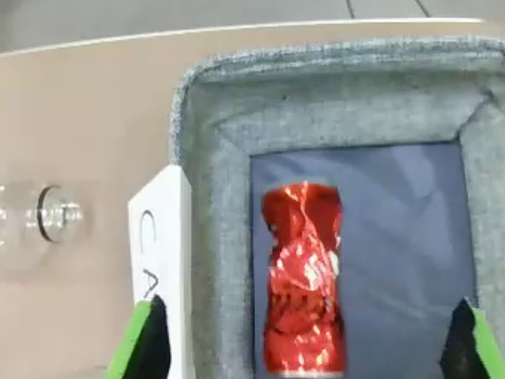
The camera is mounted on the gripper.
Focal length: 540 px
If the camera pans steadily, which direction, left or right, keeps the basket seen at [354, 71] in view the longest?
right
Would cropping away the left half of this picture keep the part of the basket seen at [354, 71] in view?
yes
